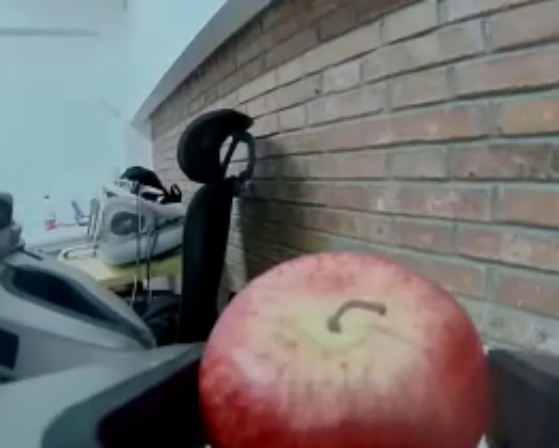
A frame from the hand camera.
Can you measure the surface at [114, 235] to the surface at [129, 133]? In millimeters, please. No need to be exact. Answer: 1501
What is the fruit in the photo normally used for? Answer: It is normally eaten as a snack or used in cooking and baking.
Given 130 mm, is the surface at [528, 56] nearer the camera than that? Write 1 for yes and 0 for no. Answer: 0
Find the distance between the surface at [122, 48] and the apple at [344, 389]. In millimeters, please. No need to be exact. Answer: 2731
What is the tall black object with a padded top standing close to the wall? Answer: It is an office chair with a headrest.
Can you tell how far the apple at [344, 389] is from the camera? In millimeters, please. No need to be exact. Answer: 59
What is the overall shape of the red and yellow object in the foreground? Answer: Round, slightly flattened
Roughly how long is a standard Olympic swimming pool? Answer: 50 metres
